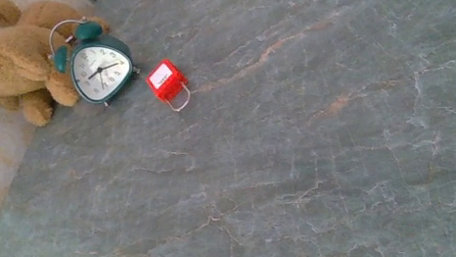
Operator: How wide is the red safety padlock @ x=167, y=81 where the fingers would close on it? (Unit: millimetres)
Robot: About 39 mm
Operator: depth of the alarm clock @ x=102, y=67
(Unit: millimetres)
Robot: About 515 mm
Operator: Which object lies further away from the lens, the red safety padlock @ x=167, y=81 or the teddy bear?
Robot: The teddy bear
